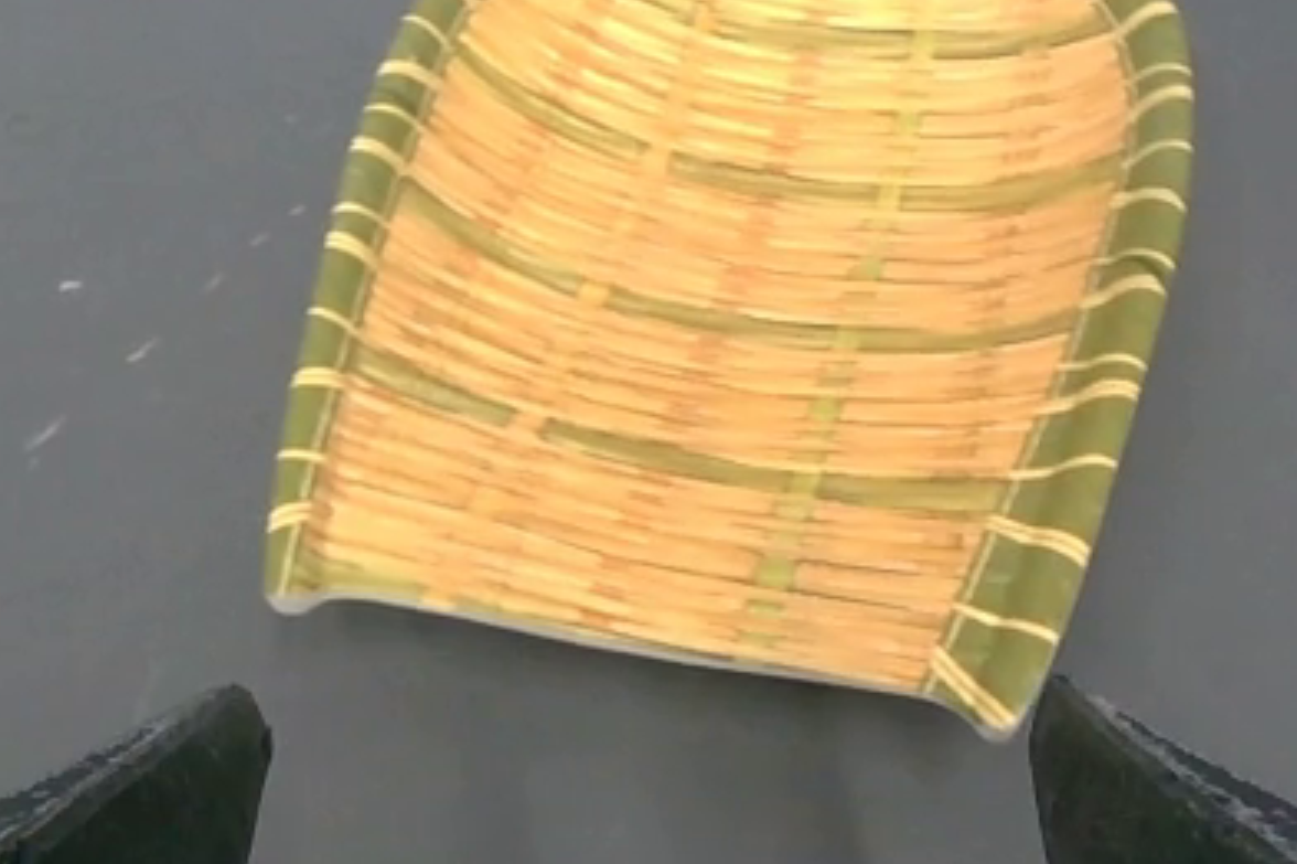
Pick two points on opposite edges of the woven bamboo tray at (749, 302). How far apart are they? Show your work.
Real size ≈ 15.7 cm
Opposite edges: (338, 199), (1153, 340)
Size in pixels = √((1153 - 338)² + (340 - 199)²) = 827 px
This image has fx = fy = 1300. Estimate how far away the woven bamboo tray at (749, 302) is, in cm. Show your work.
Distance = focal length × real size / size in pixels = 1300 × 15.7 / 827 = 24.7 cm
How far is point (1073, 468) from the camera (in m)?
0.223
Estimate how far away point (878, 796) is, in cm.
22.5
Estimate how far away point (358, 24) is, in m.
0.340
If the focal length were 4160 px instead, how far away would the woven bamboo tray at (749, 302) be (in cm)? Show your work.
Distance = focal length × real size / size in pixels = 4160 × 15.7 / 827 = 79.0 cm
